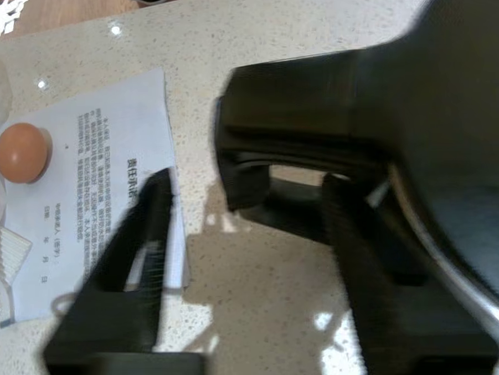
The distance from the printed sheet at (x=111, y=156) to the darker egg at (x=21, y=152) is 82mm.
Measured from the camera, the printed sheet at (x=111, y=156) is 324mm away.
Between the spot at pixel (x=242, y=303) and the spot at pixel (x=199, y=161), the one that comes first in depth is the spot at pixel (x=242, y=303).
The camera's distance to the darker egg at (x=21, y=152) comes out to 311mm.
